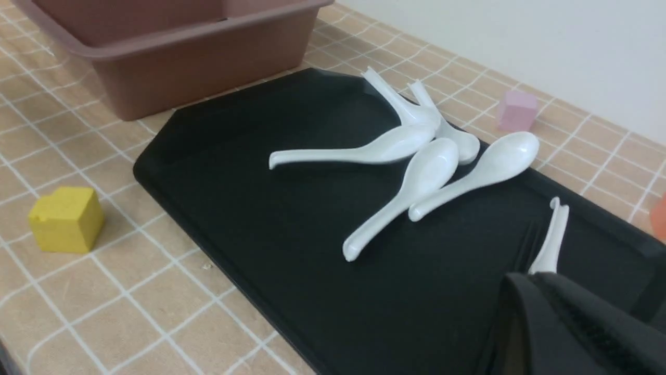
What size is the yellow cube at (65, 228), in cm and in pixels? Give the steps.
Real span ≈ 4.7 cm
Endpoints: (65, 252), (67, 186)
Span in pixels = √((67 − 65)² + (252 − 186)²) = 66 px
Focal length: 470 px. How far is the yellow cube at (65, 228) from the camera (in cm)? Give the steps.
Depth = focal length × real span / span in pixels = 470 × 4.7 / 66 = 33.5 cm
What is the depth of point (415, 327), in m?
0.323
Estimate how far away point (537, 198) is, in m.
0.433
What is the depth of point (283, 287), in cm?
33.8
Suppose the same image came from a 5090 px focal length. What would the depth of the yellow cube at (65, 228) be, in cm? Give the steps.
Depth = focal length × real span / span in pixels = 5090 × 4.7 / 66 = 362.5 cm
